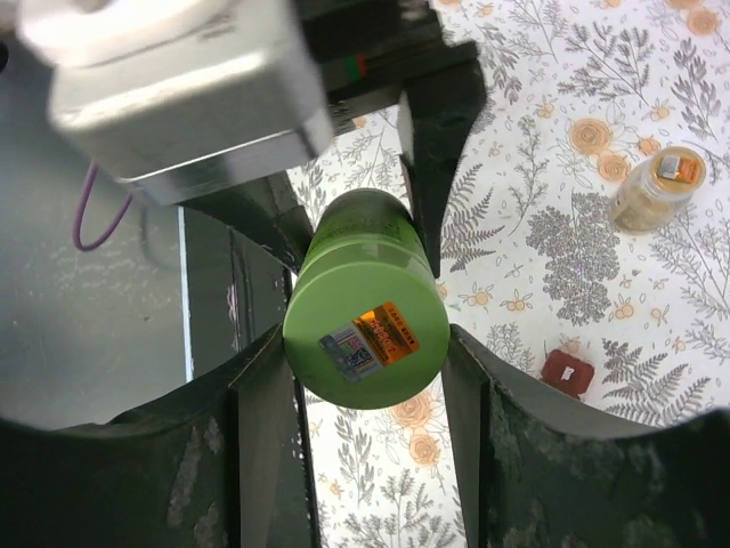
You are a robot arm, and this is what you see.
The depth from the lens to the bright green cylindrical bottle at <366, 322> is 13.2 cm.
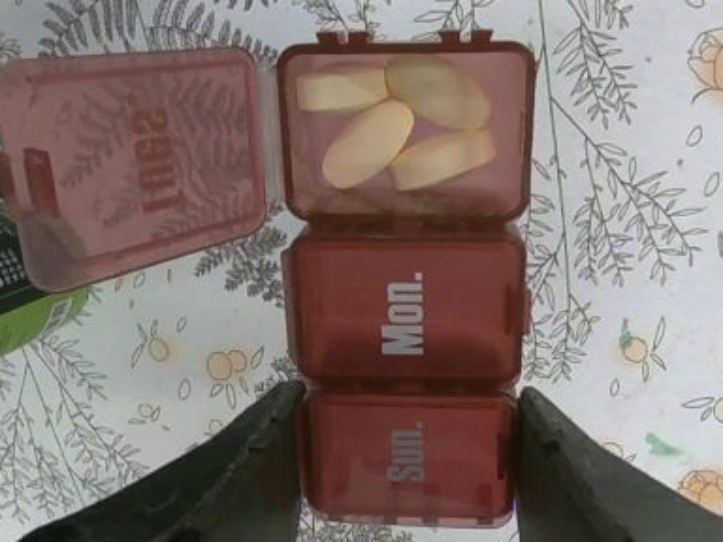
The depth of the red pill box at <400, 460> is 13.0 cm.
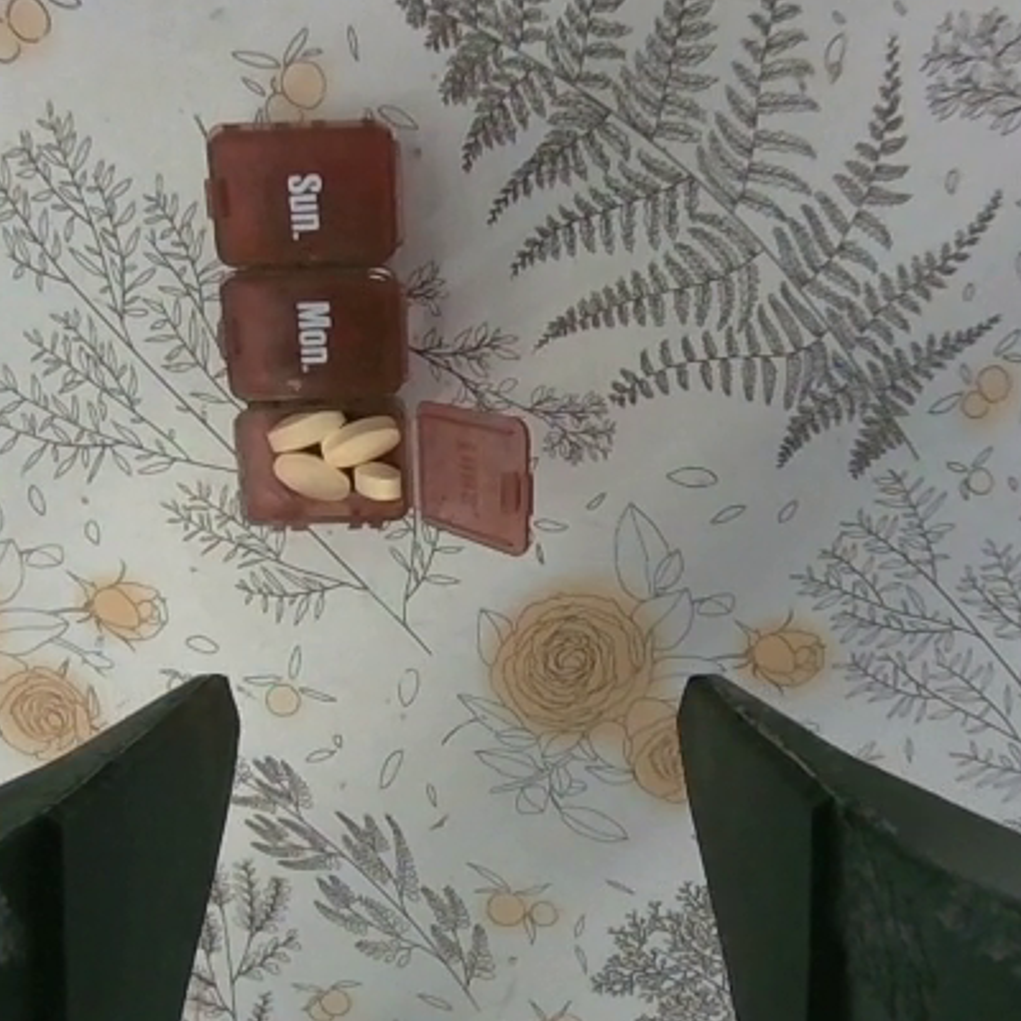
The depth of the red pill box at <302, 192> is 20.6 cm.
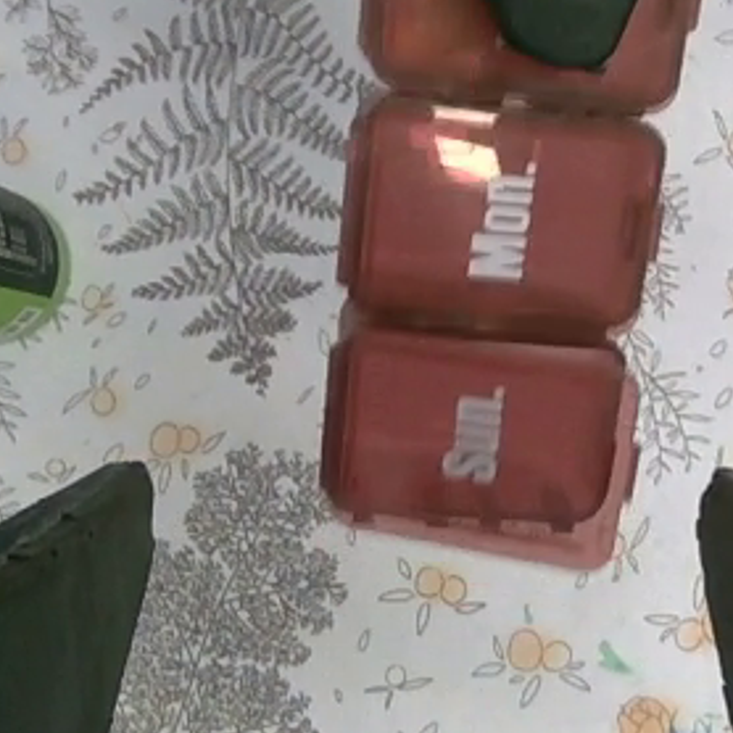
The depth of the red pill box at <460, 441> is 13.0 cm.
